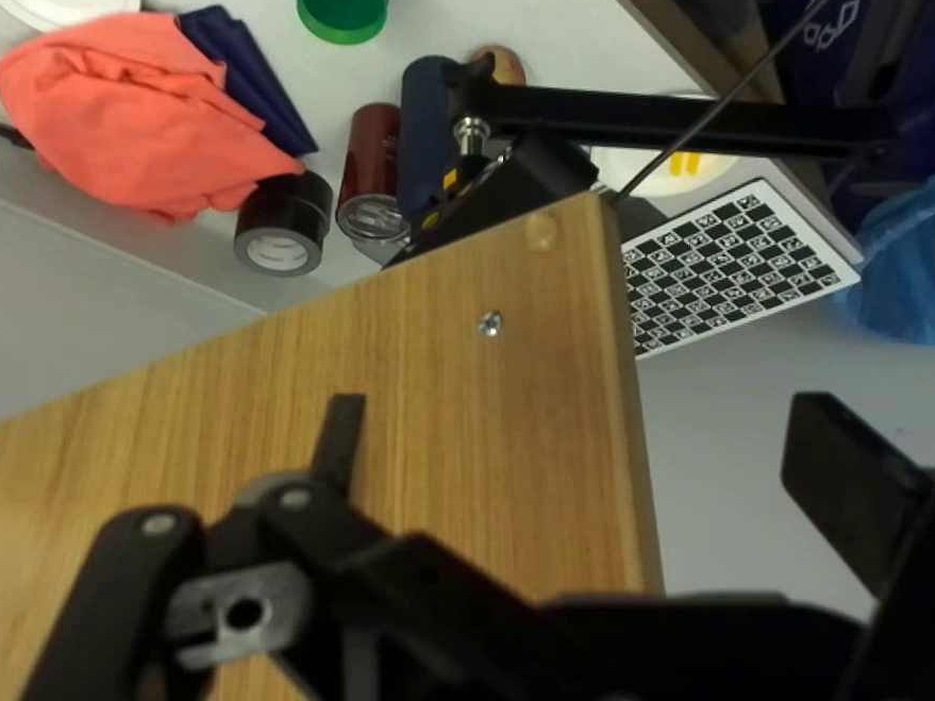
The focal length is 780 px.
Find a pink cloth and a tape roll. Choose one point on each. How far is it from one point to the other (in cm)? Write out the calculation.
Pink cloth: at (129, 119), depth ≈ 85.7 cm
Tape roll: at (285, 210), depth ≈ 98.8 cm
Offset in the image plane ≈ 16.9 cm
Depth offset = 98.8 − 85.7 = 13.1 cm
Total distance = √(offset in the image plane² + depth offset²) = √(16.9² + 13.1²) = 21.4 cm
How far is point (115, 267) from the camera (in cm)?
101.6
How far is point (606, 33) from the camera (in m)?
0.82
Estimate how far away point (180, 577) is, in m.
0.10
